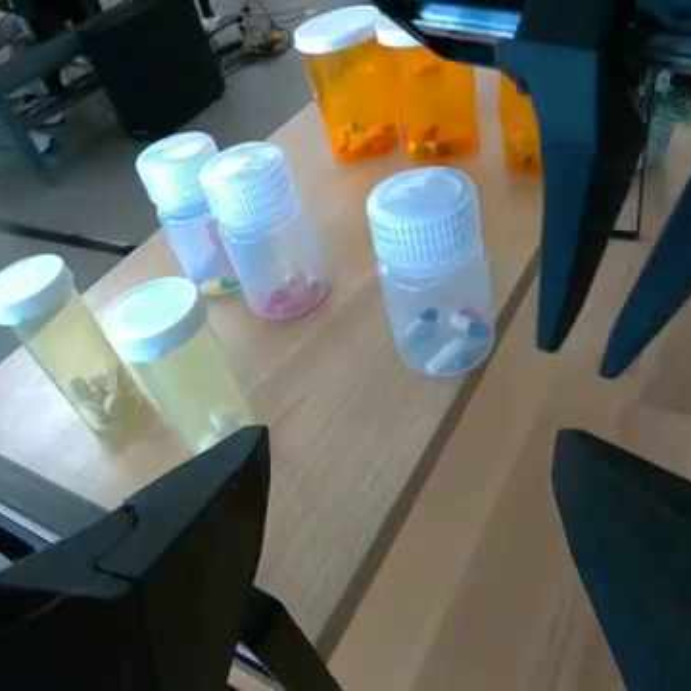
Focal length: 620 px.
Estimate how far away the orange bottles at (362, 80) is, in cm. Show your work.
Real size ≈ 4.3 cm
Opposite edges: (316, 95), (394, 70)
Size in pixels = sqrt((394 - 316)^2 + (95 - 70)^2) = 82 px
Distance = focal length * real size / size in pixels = 620 * 4.3 / 82 = 32.5 cm
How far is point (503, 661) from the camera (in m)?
0.277
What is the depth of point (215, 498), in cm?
7.7
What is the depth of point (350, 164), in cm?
33.7
